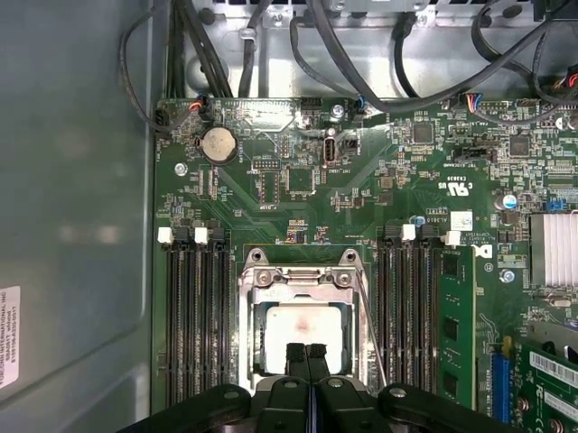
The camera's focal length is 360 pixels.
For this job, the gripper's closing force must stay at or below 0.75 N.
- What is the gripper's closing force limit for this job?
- The closing force limit is 0.75 N.
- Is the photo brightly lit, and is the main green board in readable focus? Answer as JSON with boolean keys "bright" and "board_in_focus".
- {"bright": true, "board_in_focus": true}
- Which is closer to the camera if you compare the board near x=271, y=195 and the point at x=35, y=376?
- the point at x=35, y=376
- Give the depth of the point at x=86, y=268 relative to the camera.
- roughly 0.151 m
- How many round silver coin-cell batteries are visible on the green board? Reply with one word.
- One
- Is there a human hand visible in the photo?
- No, none is visible.
